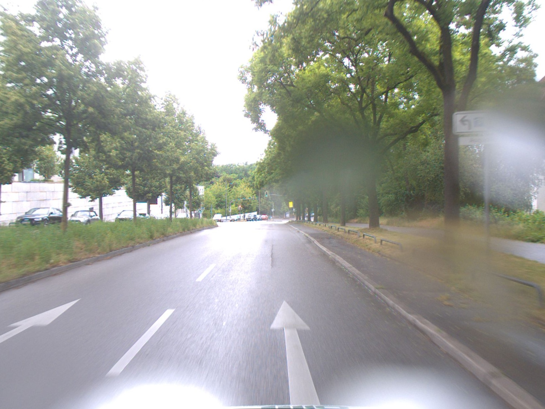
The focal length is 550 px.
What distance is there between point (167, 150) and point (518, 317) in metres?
21.6

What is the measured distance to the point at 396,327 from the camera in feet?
22.4

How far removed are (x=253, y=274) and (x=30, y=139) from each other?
7.79 metres

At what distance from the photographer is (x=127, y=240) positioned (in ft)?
61.1

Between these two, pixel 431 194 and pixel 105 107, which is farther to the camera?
pixel 431 194

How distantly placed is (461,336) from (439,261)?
6372mm

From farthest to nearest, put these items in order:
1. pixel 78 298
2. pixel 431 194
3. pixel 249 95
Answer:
pixel 431 194 → pixel 249 95 → pixel 78 298

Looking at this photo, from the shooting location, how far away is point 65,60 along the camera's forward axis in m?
14.8

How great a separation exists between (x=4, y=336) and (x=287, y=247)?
1380 cm

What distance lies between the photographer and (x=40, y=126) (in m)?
16.3

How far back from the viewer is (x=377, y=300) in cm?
892

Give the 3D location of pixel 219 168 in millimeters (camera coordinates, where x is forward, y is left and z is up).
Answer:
(41430, 3987, 2553)

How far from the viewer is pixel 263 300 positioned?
874 centimetres

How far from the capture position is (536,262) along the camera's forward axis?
37.5 ft

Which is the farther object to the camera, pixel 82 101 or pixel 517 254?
pixel 82 101

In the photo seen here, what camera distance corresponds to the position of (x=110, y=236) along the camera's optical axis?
19503mm

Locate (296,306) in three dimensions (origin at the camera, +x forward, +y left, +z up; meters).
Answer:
(8.13, -0.35, -1.44)

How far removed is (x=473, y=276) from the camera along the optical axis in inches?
383

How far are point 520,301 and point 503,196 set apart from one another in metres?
26.0

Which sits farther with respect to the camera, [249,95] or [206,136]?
[206,136]

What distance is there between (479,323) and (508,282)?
2.78 meters

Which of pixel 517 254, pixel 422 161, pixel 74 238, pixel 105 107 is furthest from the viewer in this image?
pixel 422 161

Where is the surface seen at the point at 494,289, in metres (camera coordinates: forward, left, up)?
(8.60, -3.48, -1.27)
